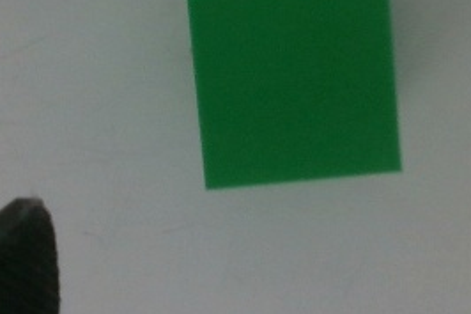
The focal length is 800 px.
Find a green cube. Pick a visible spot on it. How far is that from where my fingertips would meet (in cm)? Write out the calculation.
Where the fingertips would meet: at (292, 265), depth ≈ 11.9 cm
Green cube: at (294, 82), depth ≈ 19.6 cm
Forward = object depth − fingertip depth = 19.6 − 11.9 = 7.7 cm
Right of the fingertips ≈ 0.5 cm
Down from the fingertips ≈ -2.4 cm
Total distance = √(forward² + right² + down²) = √(7.7² + 0.5² + (-2.4)²) = 8.1 cm
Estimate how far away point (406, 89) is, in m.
0.25
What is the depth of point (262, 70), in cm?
19.6
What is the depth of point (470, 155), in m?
0.25
